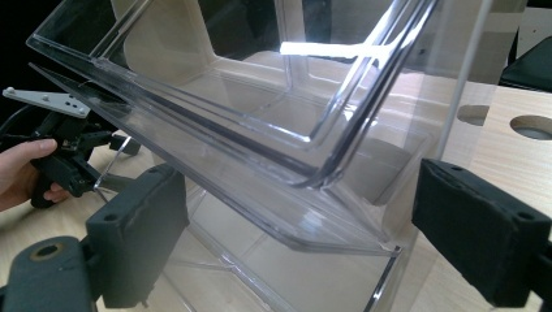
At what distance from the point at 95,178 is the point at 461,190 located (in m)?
0.374

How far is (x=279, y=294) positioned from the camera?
0.240 metres

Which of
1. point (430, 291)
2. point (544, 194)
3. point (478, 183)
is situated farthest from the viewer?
point (544, 194)

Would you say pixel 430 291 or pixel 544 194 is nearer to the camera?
pixel 430 291

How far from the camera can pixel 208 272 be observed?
0.269m

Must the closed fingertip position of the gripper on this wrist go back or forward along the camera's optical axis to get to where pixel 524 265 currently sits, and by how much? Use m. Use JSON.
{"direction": "back", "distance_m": 0.048}

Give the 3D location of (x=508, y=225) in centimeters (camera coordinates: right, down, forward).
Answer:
(5.2, 1.6, 6.3)

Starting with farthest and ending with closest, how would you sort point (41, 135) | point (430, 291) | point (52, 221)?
point (52, 221), point (41, 135), point (430, 291)

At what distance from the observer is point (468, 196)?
2.92 inches

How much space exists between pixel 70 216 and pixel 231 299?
26.7 centimetres

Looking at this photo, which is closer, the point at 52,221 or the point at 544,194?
the point at 544,194

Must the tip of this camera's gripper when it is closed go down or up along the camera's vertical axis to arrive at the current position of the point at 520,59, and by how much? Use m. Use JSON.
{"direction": "up", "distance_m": 0.324}

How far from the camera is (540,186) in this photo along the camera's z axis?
272 mm

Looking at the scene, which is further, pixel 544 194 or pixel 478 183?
pixel 544 194

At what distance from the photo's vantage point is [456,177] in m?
0.080

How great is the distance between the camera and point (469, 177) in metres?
0.081

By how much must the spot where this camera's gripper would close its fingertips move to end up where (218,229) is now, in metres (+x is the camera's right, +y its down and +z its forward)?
(-0.071, 0.073, 0.193)

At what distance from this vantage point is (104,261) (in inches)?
2.58

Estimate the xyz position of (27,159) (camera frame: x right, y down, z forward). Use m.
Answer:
(-0.278, 0.004, 0.316)

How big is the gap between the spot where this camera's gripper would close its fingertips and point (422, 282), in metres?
0.182

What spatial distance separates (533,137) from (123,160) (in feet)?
1.846

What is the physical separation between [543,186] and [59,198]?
0.564 meters

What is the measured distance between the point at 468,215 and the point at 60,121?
0.410m

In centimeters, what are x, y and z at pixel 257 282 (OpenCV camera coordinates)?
(-1.6, 11.4, 25.2)

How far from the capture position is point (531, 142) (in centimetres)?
31.8

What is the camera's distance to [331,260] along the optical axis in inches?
10.00

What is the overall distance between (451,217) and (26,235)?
46.7 centimetres
